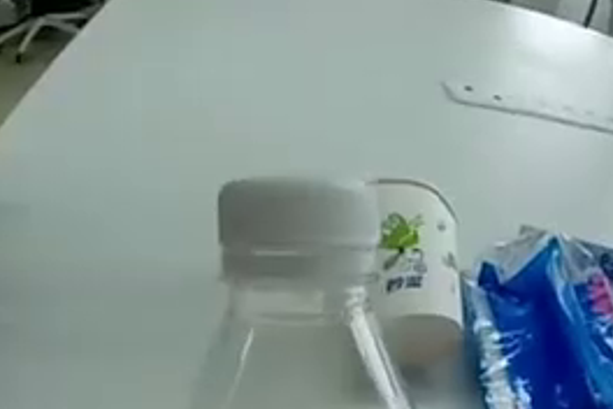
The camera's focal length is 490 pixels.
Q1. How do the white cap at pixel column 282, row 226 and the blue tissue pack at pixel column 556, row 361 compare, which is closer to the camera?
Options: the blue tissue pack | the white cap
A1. the white cap

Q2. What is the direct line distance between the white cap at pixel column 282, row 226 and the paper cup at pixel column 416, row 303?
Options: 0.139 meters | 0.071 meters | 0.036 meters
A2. 0.139 meters

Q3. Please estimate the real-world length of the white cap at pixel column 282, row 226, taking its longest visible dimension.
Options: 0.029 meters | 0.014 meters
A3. 0.029 meters

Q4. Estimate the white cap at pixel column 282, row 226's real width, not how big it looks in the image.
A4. 0.017 meters

